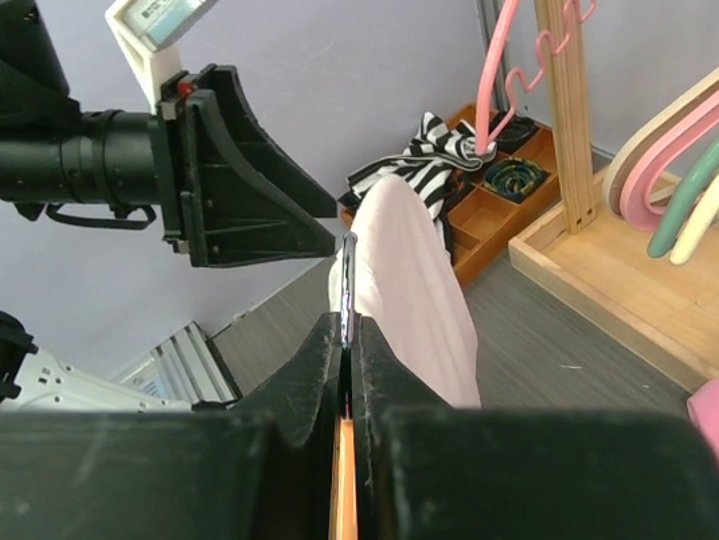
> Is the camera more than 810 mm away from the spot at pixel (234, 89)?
No.
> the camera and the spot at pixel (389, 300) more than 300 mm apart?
No.
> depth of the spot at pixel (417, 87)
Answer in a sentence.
From where the picture was taken, the spot at pixel (417, 87) is about 932 mm away.
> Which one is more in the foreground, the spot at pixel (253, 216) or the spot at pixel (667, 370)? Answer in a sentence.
From the camera's viewpoint, the closer of the spot at pixel (253, 216) and the spot at pixel (667, 370) is the spot at pixel (253, 216).
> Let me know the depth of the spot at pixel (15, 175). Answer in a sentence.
The z-distance from the camera to the spot at pixel (15, 175) is 300 mm.
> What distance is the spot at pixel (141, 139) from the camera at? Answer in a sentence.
The camera is separated from the spot at pixel (141, 139) by 295 mm.
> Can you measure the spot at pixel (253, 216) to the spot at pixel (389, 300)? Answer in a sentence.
A straight line from the spot at pixel (253, 216) to the spot at pixel (389, 300) would be 122 mm long.
